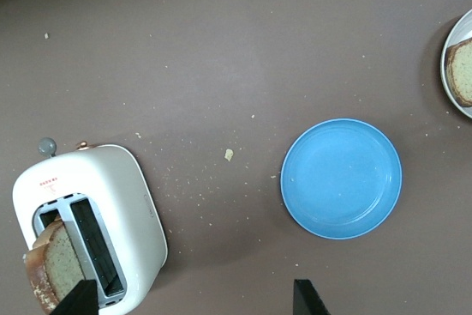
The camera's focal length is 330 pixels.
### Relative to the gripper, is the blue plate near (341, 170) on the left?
Nope.

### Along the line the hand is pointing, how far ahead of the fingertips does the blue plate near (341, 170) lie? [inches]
15.5 inches.

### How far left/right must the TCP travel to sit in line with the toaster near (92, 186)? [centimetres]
14.4 centimetres to the left.

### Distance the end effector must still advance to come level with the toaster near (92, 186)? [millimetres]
243 millimetres.

